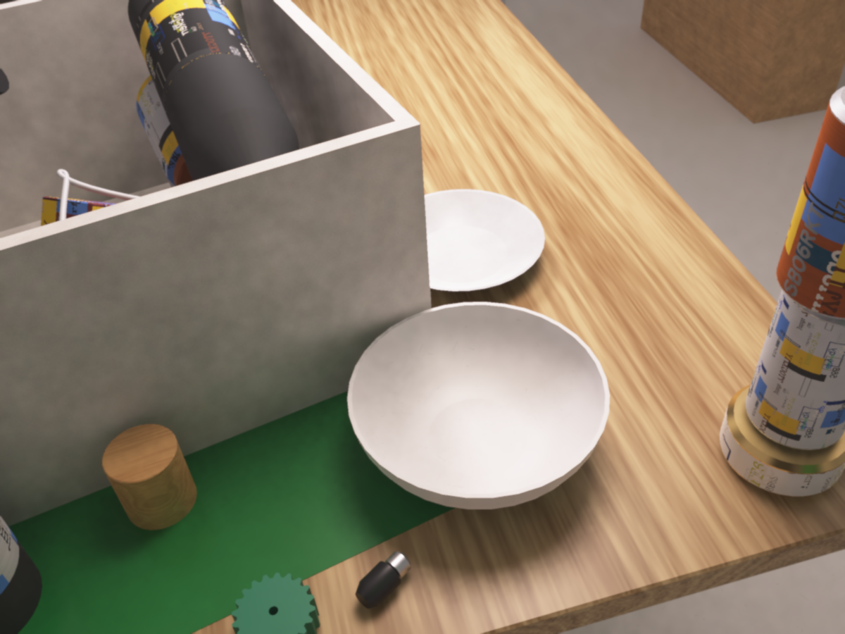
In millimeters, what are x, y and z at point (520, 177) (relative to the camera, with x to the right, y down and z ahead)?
(107, -151, 876)

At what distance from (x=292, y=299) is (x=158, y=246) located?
4.22 inches

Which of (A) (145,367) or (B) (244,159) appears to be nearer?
(A) (145,367)

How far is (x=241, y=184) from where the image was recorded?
49.9 cm

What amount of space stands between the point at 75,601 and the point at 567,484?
344 mm

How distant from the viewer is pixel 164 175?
893 mm

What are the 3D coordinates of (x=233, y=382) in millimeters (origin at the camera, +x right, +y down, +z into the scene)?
(-140, 48, 594)

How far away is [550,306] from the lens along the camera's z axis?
2.366 feet

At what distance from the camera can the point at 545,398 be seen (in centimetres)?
62.5

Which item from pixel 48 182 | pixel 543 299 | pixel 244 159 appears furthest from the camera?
pixel 48 182

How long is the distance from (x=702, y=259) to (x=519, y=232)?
0.570 ft

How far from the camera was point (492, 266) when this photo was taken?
76.0cm

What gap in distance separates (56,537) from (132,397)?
115 mm

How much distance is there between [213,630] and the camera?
20.18 inches

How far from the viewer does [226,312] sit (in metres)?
0.55

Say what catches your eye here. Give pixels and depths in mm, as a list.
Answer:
- plate (479, 239): 792 mm
- can (800, 379): 507 mm

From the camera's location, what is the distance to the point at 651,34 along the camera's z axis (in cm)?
317.9

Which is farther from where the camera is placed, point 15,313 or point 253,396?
point 253,396
